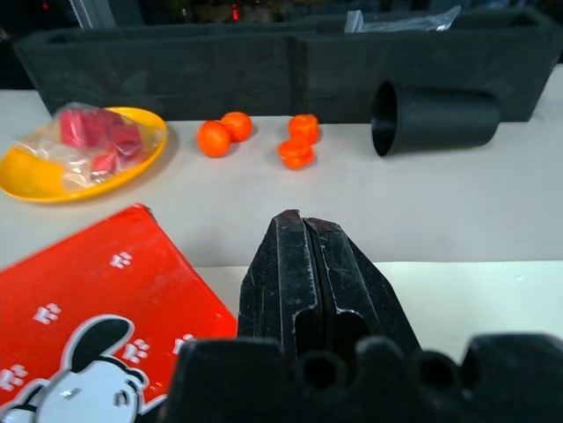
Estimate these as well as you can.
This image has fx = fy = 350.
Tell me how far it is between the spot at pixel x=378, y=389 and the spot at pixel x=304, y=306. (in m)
0.017

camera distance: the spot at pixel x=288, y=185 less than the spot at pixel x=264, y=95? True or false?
True

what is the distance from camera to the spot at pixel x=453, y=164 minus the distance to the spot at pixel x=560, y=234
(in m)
0.081

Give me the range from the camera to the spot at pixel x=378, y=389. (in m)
0.055

